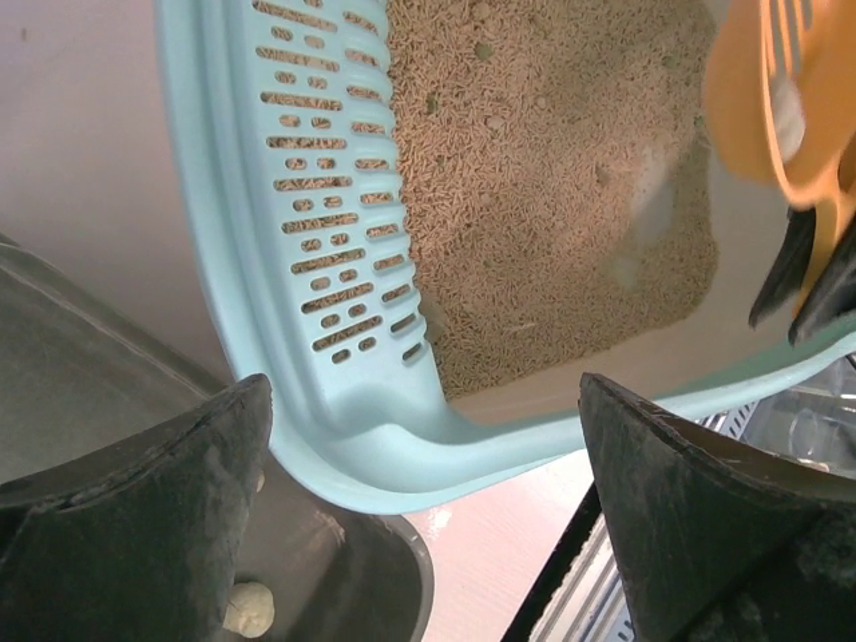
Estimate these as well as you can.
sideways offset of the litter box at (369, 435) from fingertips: Left by 2 cm.
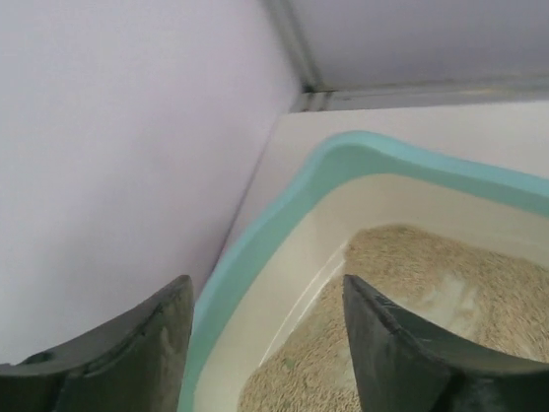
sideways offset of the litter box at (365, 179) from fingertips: Right by 9 cm.
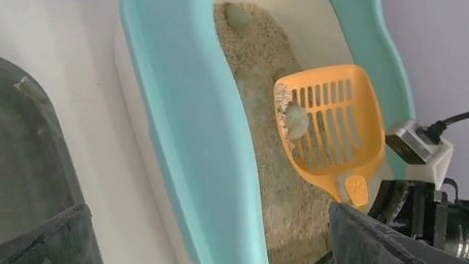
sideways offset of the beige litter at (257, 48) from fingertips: Right by 6 cm.
